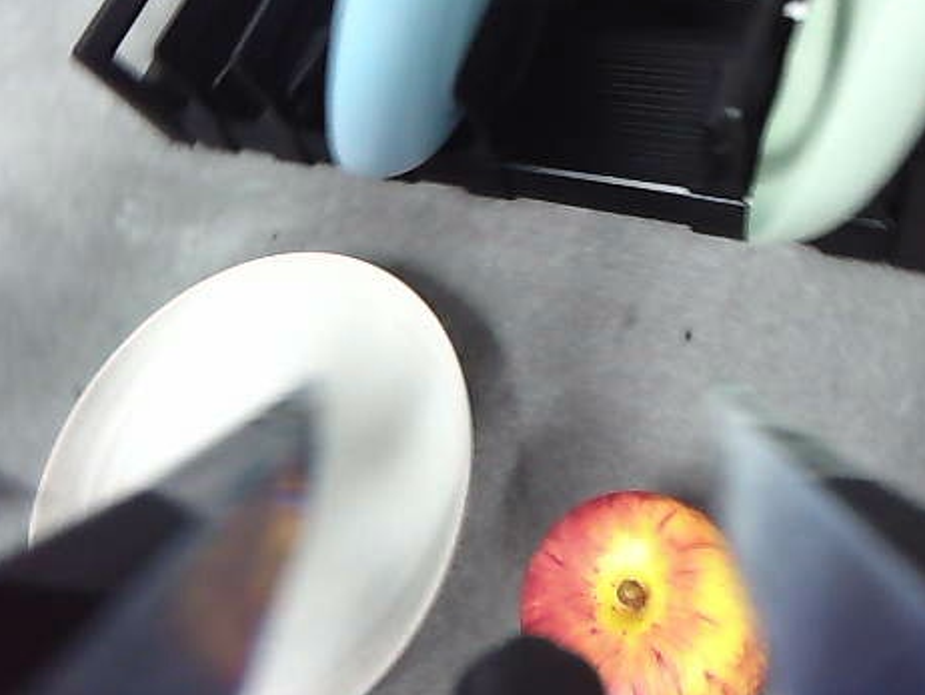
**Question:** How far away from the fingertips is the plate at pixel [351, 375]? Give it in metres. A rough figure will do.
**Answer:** 0.27

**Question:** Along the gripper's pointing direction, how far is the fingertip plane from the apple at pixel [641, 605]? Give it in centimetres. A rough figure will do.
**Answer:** 9

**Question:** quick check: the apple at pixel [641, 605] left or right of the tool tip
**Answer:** right

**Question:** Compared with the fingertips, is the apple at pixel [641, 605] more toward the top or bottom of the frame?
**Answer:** bottom

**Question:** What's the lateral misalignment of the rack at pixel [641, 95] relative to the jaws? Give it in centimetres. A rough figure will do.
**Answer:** right: 6

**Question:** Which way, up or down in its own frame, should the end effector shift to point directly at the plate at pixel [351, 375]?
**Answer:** down

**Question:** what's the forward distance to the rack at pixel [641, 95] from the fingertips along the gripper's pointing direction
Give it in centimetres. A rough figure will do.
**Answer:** 29

